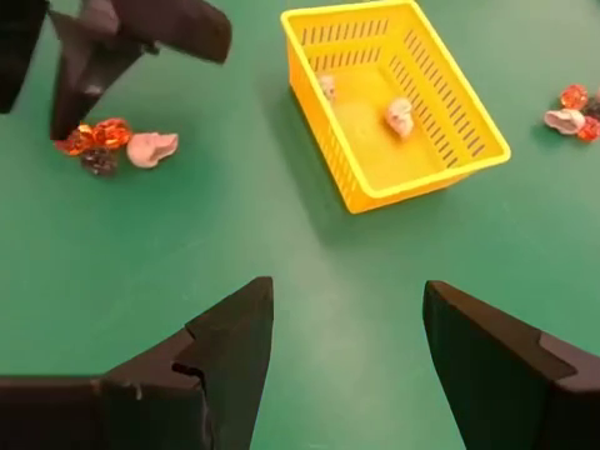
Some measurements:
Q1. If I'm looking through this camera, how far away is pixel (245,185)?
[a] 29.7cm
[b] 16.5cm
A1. [a] 29.7cm

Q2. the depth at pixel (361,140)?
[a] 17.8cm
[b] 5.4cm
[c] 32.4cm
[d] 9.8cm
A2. [c] 32.4cm

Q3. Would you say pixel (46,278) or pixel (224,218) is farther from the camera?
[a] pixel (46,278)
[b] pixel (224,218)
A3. [b] pixel (224,218)

